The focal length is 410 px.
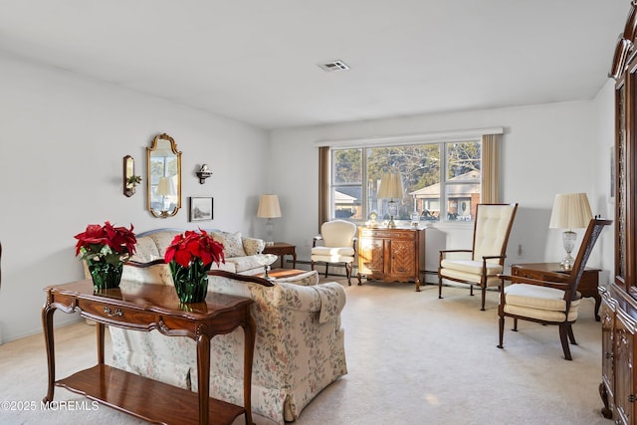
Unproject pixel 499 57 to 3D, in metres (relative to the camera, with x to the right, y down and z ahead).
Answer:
(1.74, -1.50, 3.94)

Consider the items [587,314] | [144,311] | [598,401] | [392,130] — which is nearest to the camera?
[144,311]

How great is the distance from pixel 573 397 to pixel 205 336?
243 centimetres

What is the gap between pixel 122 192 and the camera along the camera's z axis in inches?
195

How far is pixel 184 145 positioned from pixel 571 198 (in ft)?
16.6

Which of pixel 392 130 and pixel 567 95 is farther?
pixel 392 130

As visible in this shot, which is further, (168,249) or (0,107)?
(0,107)

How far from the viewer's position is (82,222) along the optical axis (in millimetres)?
4496

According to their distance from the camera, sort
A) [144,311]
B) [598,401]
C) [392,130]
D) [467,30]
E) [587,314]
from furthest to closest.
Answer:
[392,130] → [587,314] → [467,30] → [598,401] → [144,311]

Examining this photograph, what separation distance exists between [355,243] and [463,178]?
2.01 meters

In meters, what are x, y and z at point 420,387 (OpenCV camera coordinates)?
(0.71, 1.22, 2.85)

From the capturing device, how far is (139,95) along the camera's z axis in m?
5.20

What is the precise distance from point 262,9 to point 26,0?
1.63 meters

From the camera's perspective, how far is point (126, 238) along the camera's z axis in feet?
8.57

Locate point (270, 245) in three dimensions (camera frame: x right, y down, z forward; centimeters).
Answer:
(-80, 55, 680)

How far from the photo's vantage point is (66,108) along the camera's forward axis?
4.33 metres

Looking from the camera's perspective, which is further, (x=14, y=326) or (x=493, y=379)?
(x=14, y=326)

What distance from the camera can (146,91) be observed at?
5.14 meters

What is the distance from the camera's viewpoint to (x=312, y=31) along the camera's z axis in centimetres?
335

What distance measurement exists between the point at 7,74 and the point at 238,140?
3.53 metres

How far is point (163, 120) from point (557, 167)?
546cm

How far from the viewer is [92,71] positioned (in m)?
4.36

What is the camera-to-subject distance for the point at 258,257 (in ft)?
14.4
